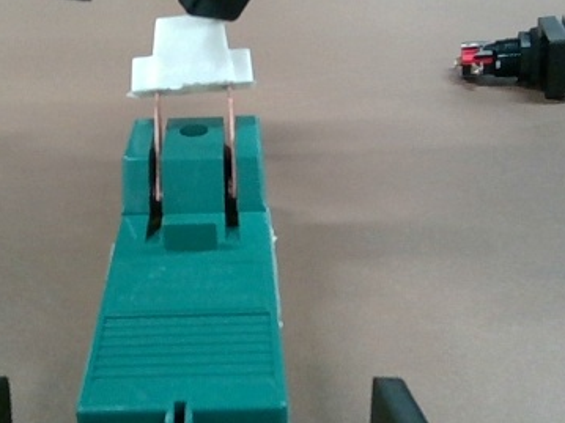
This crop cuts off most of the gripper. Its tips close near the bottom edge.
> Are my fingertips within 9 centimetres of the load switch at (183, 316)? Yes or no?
yes
